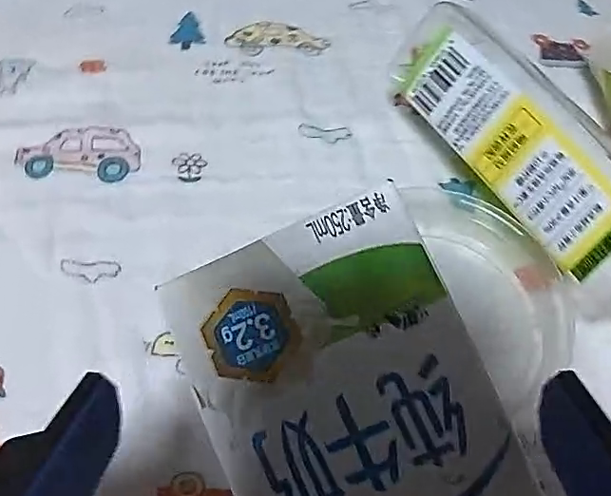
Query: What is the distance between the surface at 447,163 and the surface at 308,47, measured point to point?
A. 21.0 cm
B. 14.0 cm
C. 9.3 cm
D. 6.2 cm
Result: C. 9.3 cm
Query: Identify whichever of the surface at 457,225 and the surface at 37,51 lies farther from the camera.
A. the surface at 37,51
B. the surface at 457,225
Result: A. the surface at 37,51
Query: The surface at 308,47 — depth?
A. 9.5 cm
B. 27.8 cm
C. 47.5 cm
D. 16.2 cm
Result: B. 27.8 cm
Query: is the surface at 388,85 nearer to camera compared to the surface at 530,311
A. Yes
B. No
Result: B. No
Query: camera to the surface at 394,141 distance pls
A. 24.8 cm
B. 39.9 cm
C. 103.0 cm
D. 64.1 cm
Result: A. 24.8 cm
